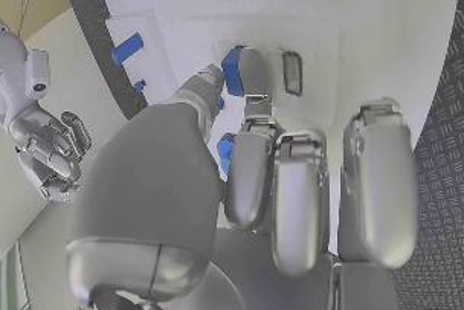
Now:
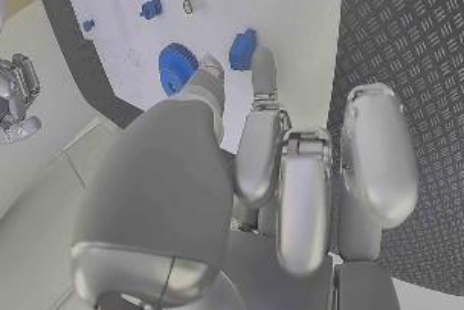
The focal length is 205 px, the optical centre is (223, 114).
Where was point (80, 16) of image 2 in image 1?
[127, 68]
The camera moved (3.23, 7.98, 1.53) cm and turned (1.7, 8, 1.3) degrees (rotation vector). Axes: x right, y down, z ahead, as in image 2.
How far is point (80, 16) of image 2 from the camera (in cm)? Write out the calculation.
Match in image 1: (127, 68)
Lens distortion: too large to triangulate
Estimated depth ≈ 27.1 cm
